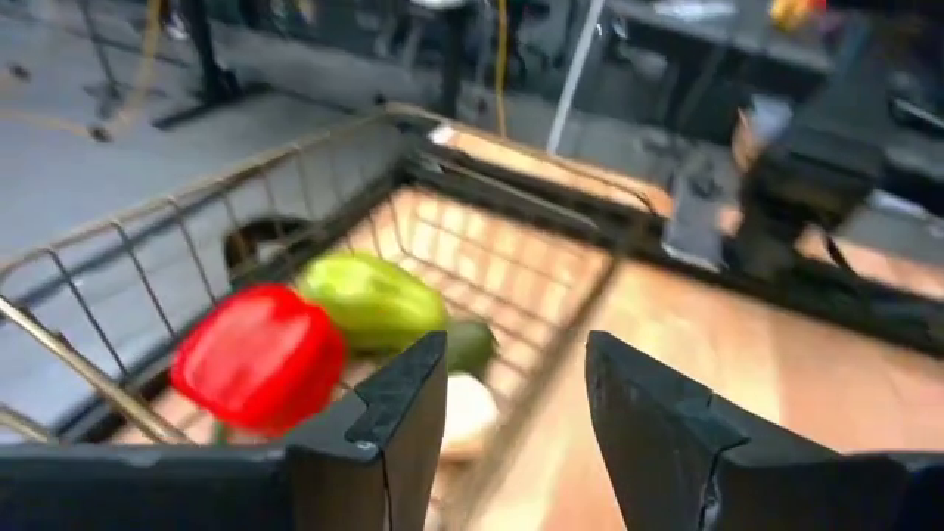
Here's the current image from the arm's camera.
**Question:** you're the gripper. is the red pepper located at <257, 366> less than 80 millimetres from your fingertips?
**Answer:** no

